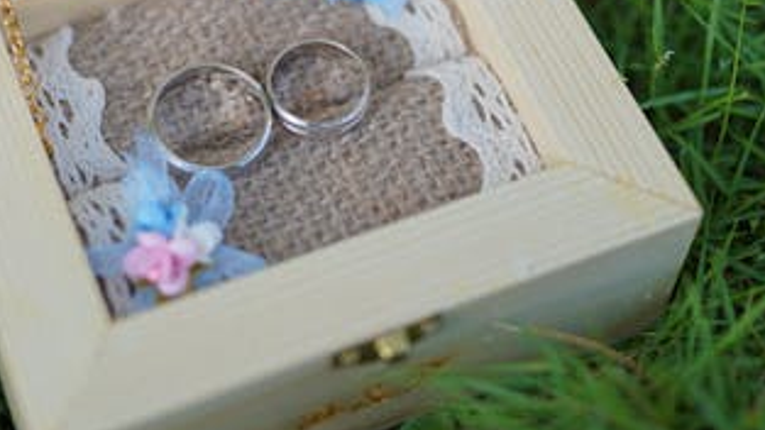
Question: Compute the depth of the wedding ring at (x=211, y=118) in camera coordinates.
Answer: Approx. 45.8 cm

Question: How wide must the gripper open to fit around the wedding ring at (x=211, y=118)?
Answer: Approx. 2.2 cm

